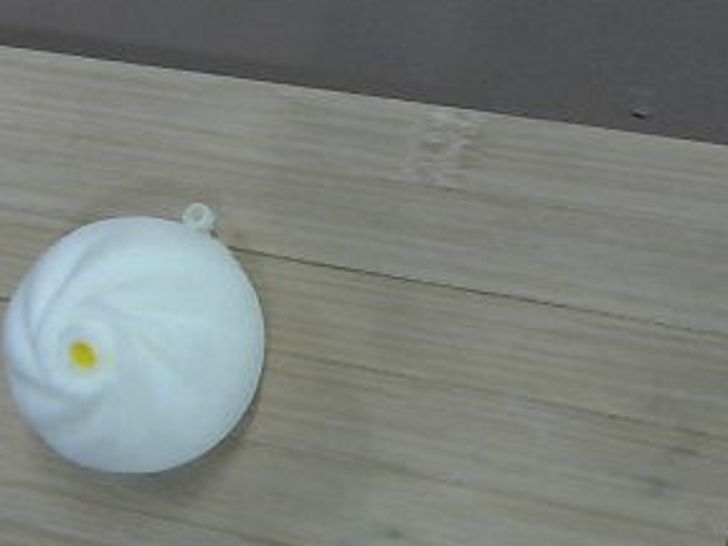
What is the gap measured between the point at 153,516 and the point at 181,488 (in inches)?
0.39

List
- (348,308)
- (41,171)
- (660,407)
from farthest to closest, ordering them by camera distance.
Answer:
(41,171)
(348,308)
(660,407)

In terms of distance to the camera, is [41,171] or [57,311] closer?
[57,311]

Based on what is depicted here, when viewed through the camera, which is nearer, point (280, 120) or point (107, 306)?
point (107, 306)

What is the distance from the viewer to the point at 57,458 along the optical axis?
0.996ft

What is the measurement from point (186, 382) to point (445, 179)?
2.91 inches

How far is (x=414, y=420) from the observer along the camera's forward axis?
27.6 centimetres

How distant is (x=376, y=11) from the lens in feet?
0.97

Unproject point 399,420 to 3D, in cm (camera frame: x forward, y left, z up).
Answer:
(27.7, -0.8, -3.4)

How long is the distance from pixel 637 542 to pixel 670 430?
2.6 cm

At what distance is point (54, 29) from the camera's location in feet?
1.06

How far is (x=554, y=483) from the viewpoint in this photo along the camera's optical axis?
0.27 metres

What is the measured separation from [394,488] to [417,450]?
0.01m

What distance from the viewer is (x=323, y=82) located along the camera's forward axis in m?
0.30

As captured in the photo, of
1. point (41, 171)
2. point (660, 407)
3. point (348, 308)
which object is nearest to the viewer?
point (660, 407)

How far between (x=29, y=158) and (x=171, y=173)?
3.9cm

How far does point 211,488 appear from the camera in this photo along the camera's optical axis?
29.1 centimetres

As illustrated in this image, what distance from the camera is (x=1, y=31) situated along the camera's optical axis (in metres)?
0.33

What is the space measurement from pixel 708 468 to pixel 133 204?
152 millimetres

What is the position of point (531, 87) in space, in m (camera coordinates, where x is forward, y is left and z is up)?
(0.284, -0.041, 0.046)

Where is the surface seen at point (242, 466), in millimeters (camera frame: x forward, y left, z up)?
(289, 29, -46)

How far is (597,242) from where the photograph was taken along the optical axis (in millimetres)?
263

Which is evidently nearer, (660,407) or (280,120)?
(660,407)
